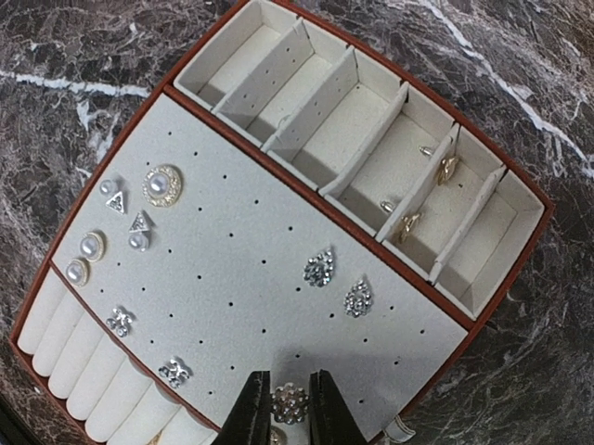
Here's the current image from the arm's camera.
I want to know how far the surface at (290, 247) is from the camera. Give it in meters. Roughly is fine. Tell me briefly.
0.10m or so.

What's the distance to the surface at (479, 105) from the camera position? Give it in meters. Roughly is fine. Tell me briefly.
About 0.12m from the camera.

Checking: how far is the surface at (54, 85) from the surface at (338, 424)? Give it in meters. Roughly is fine. Tell me briefly.
0.22m

